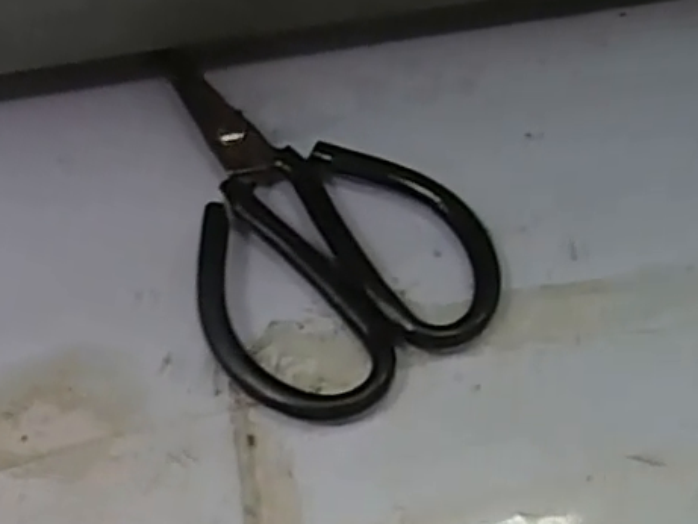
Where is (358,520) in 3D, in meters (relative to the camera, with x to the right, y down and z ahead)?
(0.003, 0.078, 0.269)

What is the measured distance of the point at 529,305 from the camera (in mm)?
306

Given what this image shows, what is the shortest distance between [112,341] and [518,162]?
0.534ft

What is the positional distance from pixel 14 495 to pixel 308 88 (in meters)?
0.19

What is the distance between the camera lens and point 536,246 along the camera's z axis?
318 mm

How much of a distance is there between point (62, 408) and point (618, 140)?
225 mm

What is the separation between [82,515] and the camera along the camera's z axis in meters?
0.28

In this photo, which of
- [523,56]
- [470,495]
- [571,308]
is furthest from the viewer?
[523,56]

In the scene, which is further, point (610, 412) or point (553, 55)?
point (553, 55)

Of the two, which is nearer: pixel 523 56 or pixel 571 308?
pixel 571 308

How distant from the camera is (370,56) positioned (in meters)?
0.37

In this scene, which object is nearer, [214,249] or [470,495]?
[470,495]

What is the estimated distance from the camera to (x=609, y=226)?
1.054ft

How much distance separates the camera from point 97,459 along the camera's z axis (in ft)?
0.93

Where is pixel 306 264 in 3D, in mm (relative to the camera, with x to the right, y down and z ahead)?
(-15, 1, 312)

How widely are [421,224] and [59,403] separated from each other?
13.8 centimetres

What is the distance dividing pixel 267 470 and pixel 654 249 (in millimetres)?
156

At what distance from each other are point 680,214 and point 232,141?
0.549 ft

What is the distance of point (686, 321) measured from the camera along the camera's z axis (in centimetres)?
29.8

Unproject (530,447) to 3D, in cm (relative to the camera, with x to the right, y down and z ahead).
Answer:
(5.7, 5.9, 28.0)

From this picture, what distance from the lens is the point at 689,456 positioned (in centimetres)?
27.2

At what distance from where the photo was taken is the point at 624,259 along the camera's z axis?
313 millimetres

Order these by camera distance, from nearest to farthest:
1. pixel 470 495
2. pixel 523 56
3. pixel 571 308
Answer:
pixel 470 495, pixel 571 308, pixel 523 56
